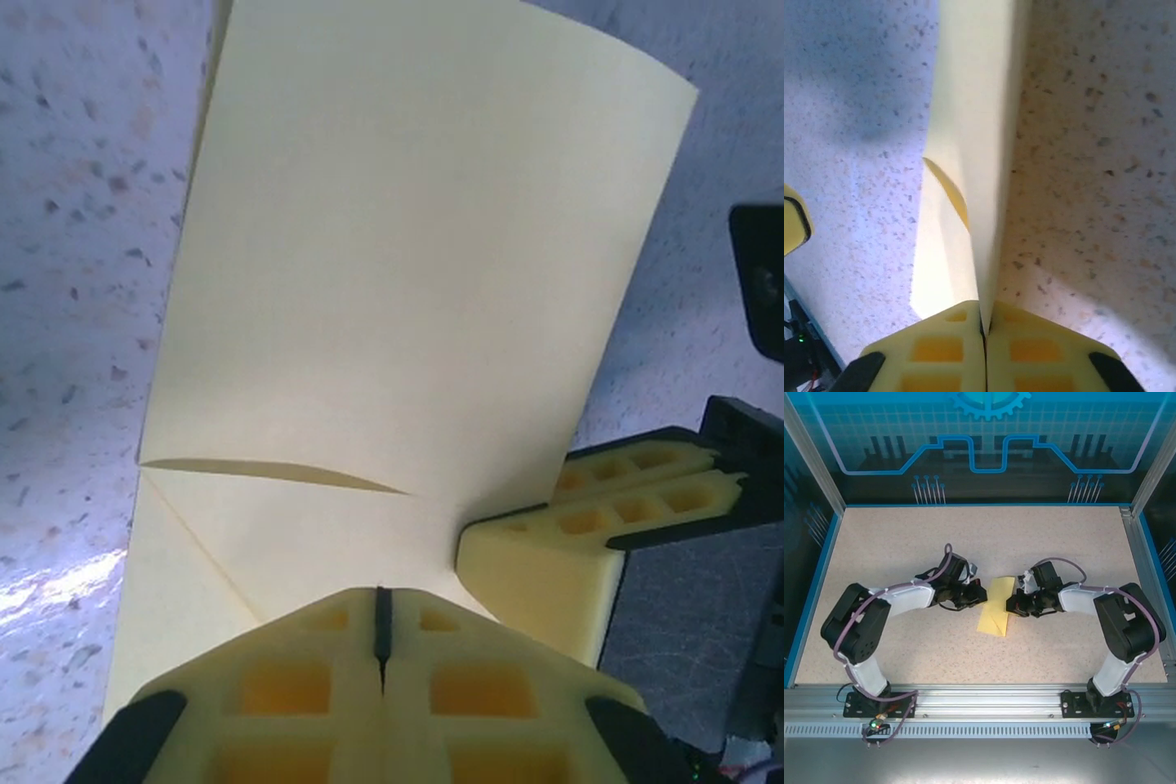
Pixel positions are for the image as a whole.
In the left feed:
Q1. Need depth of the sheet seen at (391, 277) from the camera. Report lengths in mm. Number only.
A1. 141

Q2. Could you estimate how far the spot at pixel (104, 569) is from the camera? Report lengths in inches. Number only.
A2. 4.7

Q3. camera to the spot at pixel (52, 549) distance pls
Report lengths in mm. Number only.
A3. 111

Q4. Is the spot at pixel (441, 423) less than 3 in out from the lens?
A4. no

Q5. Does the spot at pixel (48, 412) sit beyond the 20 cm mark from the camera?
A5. no

